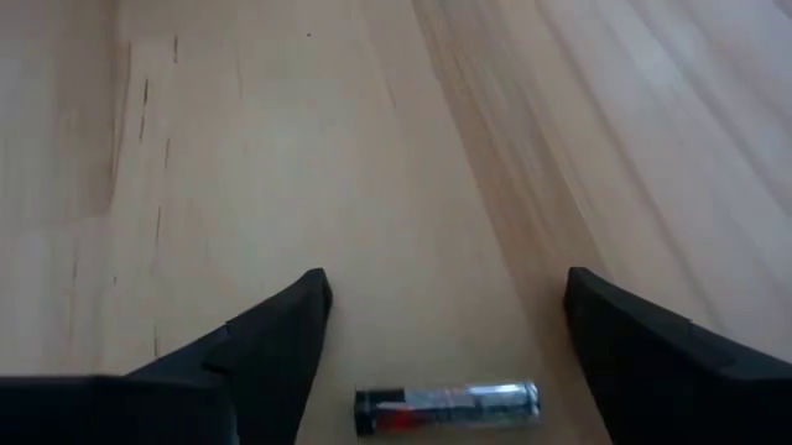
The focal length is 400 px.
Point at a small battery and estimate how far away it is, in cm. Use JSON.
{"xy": [447, 404], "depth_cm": 7.9}
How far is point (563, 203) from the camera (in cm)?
9.3
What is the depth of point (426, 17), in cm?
11.8
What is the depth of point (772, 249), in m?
0.09
